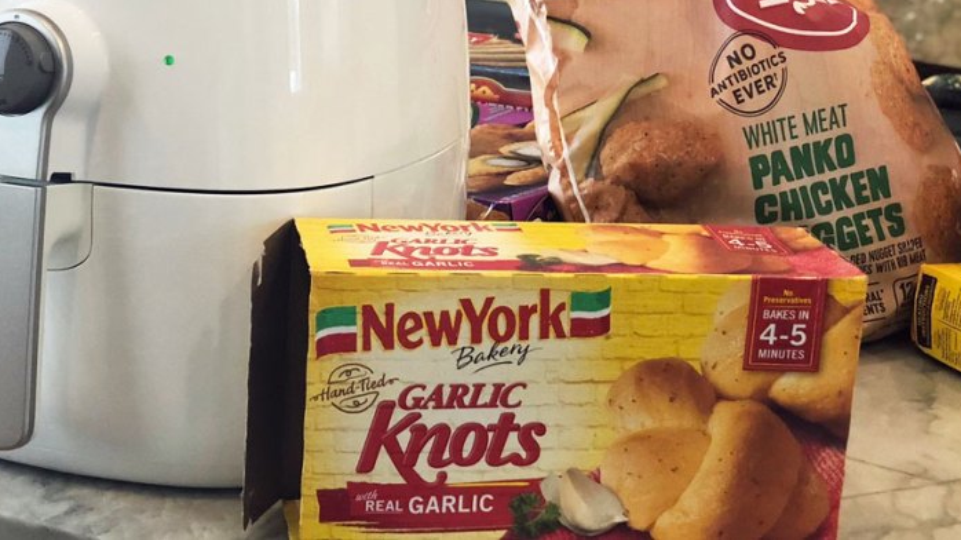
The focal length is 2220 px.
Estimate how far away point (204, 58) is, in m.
0.931
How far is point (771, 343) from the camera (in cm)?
91.5
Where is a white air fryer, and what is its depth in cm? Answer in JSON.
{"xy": [146, 121], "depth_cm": 93.6}
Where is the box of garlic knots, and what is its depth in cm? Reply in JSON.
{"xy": [550, 380], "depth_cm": 91.9}
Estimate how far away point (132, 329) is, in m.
0.961
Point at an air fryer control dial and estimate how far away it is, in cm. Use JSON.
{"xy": [10, 69], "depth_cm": 91.1}
